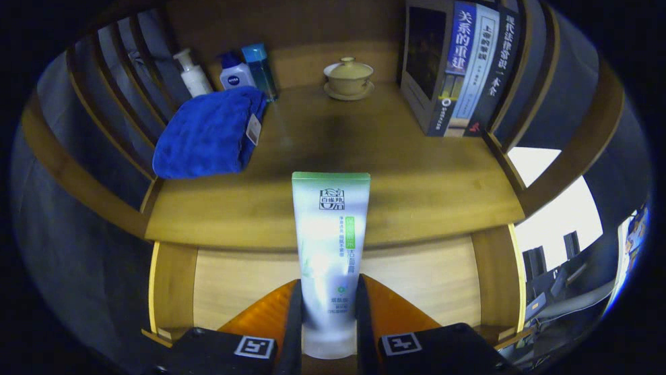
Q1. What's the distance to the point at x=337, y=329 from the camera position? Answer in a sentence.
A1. The camera is separated from the point at x=337, y=329 by 4.2 inches.

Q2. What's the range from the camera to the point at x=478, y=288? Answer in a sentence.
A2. Along the camera's viewing axis, the point at x=478, y=288 is 11.7 inches out.

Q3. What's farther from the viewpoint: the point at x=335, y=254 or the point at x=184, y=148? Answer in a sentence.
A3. Between the point at x=335, y=254 and the point at x=184, y=148, the object deeper in the scene is the point at x=184, y=148.

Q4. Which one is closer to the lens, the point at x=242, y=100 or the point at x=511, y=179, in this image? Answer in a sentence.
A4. In the comparison between the point at x=242, y=100 and the point at x=511, y=179, the closer to the camera is the point at x=511, y=179.

